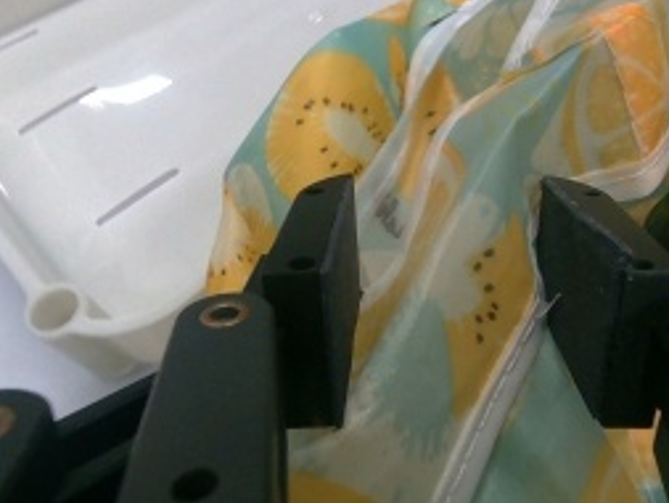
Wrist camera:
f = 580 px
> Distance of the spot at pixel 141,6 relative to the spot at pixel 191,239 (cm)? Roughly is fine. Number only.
14
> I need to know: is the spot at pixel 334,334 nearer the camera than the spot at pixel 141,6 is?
yes
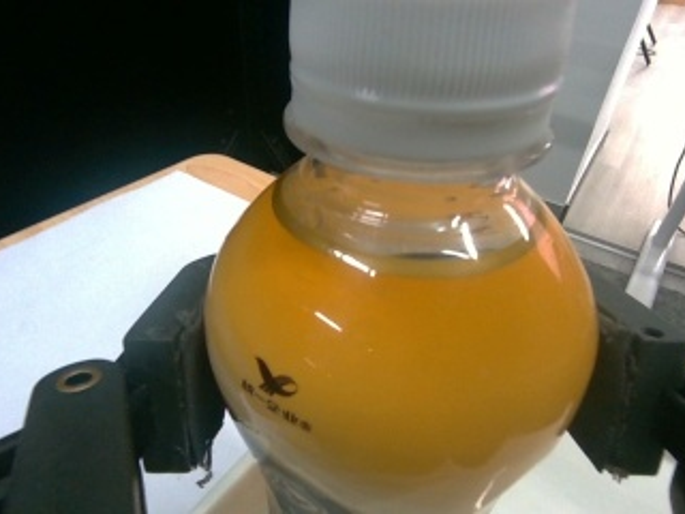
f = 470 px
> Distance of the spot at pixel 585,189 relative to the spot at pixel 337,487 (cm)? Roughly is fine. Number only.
190
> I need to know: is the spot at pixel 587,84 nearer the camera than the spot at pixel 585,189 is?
yes
